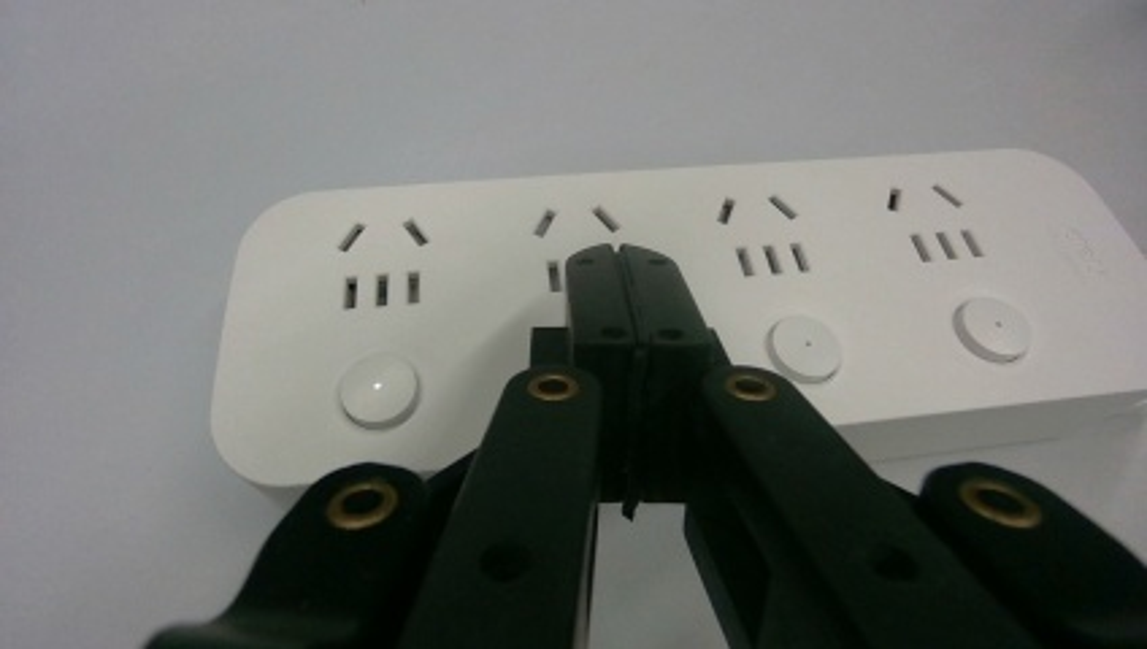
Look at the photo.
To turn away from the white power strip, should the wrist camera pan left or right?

Left.

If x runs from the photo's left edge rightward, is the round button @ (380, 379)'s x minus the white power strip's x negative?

Yes.

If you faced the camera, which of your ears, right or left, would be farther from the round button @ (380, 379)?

Left.

